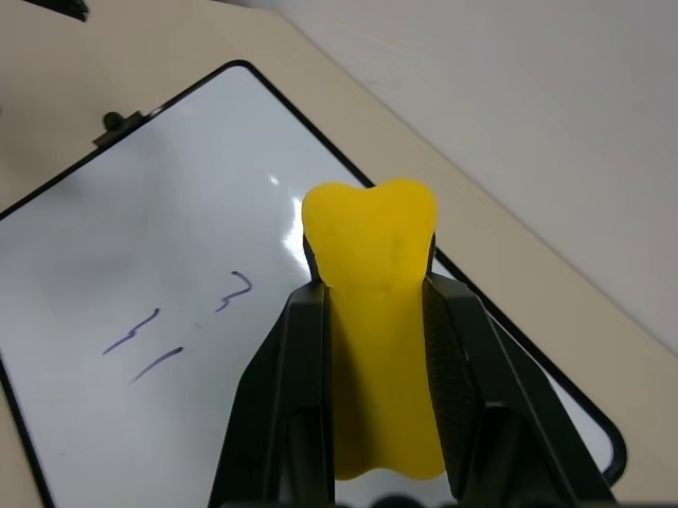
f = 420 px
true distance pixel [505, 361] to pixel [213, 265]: 0.179 m
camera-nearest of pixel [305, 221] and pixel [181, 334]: pixel [305, 221]
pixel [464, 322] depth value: 0.071 m
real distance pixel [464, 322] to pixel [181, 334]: 0.173 m
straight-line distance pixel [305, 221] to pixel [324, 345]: 0.039 m
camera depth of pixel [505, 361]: 0.065 m
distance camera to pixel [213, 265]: 0.220 m
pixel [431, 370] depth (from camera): 0.083 m
